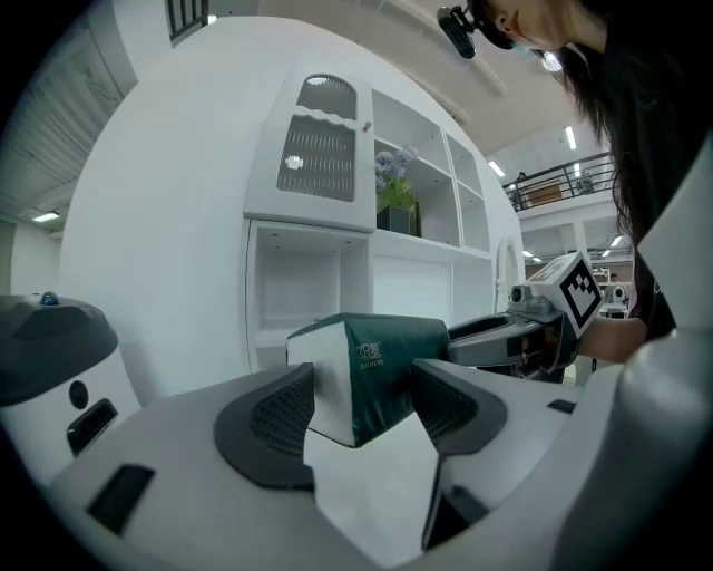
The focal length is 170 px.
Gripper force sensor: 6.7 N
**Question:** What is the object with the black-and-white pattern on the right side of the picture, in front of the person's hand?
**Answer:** A white cube with a printed square marker

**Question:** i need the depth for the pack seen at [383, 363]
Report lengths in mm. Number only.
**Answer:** 104

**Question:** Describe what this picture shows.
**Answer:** A wide-angle view from a gripper shows a boxy item between its jaws in front of a white cabinet with open shelves and a flower arrangement, with a dark-haired person at the upper right.

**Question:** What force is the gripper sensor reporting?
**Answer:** 6.7 N

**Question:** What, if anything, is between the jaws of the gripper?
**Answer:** The gripper is holding a dark green and white box-shaped pack.

